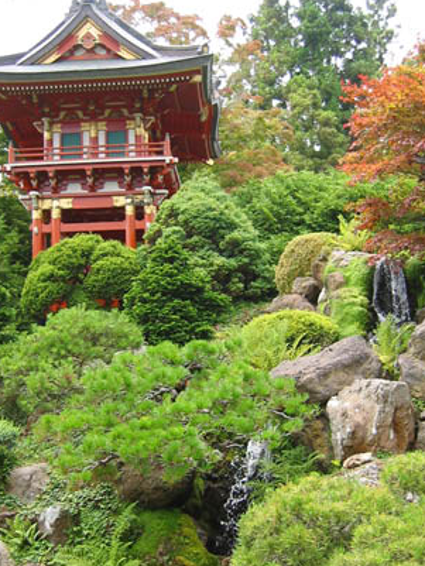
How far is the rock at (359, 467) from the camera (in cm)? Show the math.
Edge pixels: (341, 469), (382, 469)
Real size ≈ 34.7 cm
Size in pixels = 382 − 341 = 41 px
Focal length ≈ 690 px
Depth = focal length × real size / size in pixels = 690 × 34.7 / 41 = 584.0 cm
